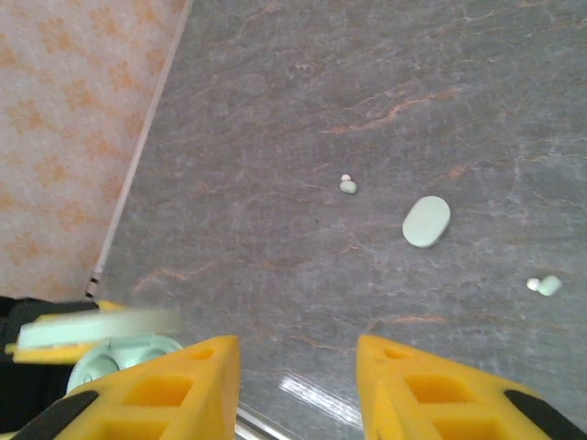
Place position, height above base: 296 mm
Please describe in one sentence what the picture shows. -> Two yellow gripper fingers are above a dark grey, marble-patterned surface on which a pale green oval object and two small pale items resembling earbuds are lying, with another pale green object at the lower left.
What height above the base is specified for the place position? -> 296 mm
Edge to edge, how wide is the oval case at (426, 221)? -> 4.3 centimeters
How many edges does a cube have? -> Twelve edges
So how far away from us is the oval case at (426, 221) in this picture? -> 39.5 centimeters
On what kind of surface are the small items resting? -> They are resting on a dark grey surface with a marble-like pattern.
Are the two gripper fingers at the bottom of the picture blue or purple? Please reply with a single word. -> Yellow
